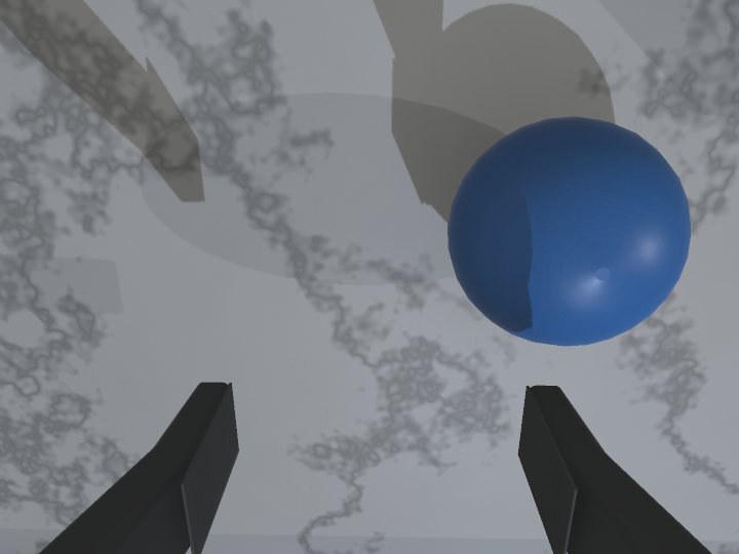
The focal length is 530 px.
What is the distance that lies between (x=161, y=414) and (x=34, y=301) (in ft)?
0.22

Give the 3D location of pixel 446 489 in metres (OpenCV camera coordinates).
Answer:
(0.035, 0.095, 0.239)

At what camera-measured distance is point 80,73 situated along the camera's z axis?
0.18m

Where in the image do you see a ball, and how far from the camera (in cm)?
(569, 231), 12.7 cm

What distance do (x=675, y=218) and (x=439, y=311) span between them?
0.09 meters

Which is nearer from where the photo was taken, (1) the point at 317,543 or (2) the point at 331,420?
(2) the point at 331,420

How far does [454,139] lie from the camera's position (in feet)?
0.60

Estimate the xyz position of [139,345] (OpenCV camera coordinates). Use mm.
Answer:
(-93, 28, 216)

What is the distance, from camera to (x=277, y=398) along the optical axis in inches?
8.80

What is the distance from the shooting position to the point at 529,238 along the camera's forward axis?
0.431 ft

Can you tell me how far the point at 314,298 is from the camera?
206 millimetres

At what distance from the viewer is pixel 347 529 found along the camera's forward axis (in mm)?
249

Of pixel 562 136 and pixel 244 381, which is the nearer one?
pixel 562 136

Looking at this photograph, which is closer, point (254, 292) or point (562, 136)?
point (562, 136)

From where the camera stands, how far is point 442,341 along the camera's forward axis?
211mm

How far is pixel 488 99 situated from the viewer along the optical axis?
0.582 ft

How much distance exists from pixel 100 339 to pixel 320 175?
113mm

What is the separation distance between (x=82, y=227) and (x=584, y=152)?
0.568ft
